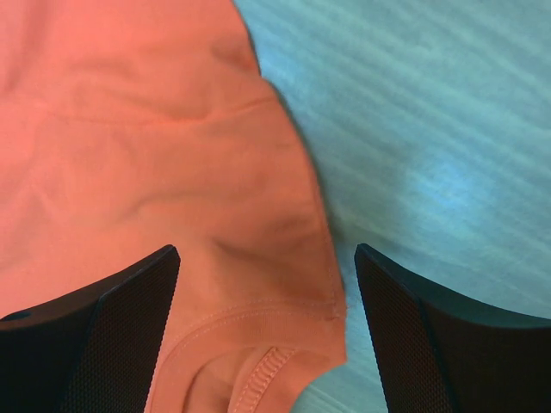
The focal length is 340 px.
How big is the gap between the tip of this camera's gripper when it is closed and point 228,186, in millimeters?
45

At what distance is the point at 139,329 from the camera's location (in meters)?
0.110

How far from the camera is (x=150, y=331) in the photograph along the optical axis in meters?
0.119

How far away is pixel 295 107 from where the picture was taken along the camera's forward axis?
0.164m

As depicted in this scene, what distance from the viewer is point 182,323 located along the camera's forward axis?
20.4 cm

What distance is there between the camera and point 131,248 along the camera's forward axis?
0.198 metres

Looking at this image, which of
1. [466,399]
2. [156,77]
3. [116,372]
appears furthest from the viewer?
[156,77]

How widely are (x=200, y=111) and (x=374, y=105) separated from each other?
0.085 m

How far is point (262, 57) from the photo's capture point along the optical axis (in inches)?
6.39

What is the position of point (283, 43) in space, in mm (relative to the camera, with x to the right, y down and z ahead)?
(3, -78, 159)

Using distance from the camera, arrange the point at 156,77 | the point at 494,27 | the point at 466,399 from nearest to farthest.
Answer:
1. the point at 466,399
2. the point at 494,27
3. the point at 156,77

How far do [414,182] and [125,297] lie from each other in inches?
5.19

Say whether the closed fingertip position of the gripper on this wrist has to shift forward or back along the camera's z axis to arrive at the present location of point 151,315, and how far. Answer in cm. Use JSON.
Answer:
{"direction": "back", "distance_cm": 2.9}

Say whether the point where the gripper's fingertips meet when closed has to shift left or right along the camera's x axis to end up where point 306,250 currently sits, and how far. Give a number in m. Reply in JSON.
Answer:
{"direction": "right", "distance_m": 0.020}

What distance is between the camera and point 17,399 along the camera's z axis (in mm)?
63

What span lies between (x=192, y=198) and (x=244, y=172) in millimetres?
32

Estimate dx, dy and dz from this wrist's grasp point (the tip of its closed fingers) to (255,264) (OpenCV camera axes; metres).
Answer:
(-0.007, 0.011, 0.035)

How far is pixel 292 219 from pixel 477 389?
0.119 metres

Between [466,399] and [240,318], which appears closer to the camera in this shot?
[466,399]

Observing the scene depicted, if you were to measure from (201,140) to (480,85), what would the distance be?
0.431ft

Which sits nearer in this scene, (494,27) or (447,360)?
(447,360)

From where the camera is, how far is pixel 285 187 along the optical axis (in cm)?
16.9

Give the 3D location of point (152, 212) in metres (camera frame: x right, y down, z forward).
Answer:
(-0.069, 0.002, 0.189)

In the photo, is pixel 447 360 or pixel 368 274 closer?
pixel 447 360

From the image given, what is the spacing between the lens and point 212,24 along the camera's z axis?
0.532 feet

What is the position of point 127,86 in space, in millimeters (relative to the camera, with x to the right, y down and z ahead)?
(-79, -65, 179)

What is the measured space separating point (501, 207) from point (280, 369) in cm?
14.2
